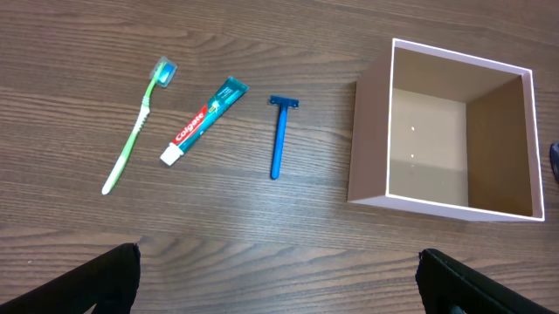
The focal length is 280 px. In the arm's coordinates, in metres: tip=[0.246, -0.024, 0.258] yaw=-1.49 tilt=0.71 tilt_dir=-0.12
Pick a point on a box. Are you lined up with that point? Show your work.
Box: pixel (445, 153)
Spot straight below the gripper: (243, 234)
Gap right in the image ≈ 0.293 m
Gap up in the image ≈ 0.117 m
Image right, in the arm's axes = (cos(yaw), sin(yaw)) = (cos(-1.49), sin(-1.49)) = (0.081, -0.997)
Image up, in the arm's axes = (-sin(yaw), cos(yaw)) = (0.997, 0.081)
Move = gap right × image right + gap up × image up = 0.293 × (0.081, -0.997) + 0.117 × (0.997, 0.081) = (0.140, -0.283) m
Goal = tip + move = (0.246, -0.024) + (0.140, -0.283) = (0.386, -0.307) m
Distance to move = √(0.140² + (-0.283)²) = 0.316 m
Lined up (within 0.02 m)? 0.316 ≥ 0.02, so no
